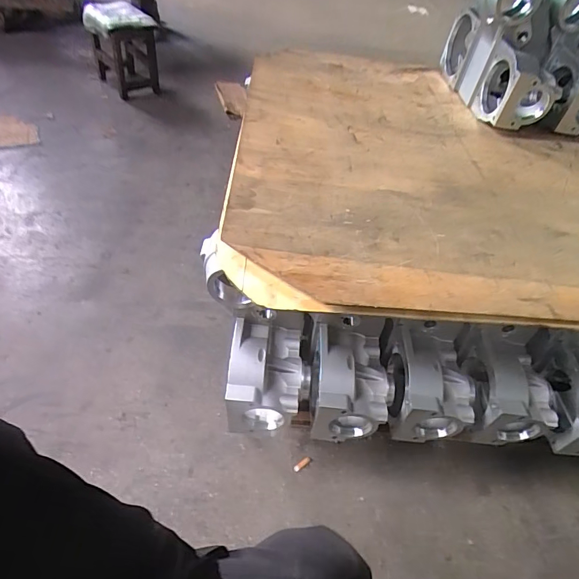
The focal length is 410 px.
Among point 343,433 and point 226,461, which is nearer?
point 343,433

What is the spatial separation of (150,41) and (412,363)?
2.395 metres

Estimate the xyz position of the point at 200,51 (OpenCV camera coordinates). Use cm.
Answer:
(-49.3, -132.0, 229.5)

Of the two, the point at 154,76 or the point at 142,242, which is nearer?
the point at 142,242

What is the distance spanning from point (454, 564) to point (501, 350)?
0.435 meters

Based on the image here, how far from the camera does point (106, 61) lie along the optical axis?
7.253ft

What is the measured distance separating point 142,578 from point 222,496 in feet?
2.080

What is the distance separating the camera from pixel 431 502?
0.895 metres

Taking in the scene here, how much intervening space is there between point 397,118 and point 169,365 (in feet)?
2.724

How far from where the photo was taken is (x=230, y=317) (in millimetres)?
1169

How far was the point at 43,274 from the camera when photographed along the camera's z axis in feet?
4.069

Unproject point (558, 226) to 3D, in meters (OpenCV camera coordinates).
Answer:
(0.495, -0.116, 0.761)

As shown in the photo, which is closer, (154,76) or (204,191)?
(204,191)

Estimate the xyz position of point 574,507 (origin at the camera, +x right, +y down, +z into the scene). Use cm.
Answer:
(62.4, 47.7, 90.7)

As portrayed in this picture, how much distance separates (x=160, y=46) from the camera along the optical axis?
94.50 inches

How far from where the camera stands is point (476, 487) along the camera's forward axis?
92.6 cm

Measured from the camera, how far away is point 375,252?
0.675 m

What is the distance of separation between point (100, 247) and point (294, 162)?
2.670 ft

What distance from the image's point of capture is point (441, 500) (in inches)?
35.45

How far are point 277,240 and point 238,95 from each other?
1520 mm

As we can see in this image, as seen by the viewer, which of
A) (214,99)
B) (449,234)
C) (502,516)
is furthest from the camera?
(214,99)

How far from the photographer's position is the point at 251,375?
2.395 feet

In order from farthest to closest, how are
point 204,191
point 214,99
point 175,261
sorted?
point 214,99 → point 204,191 → point 175,261
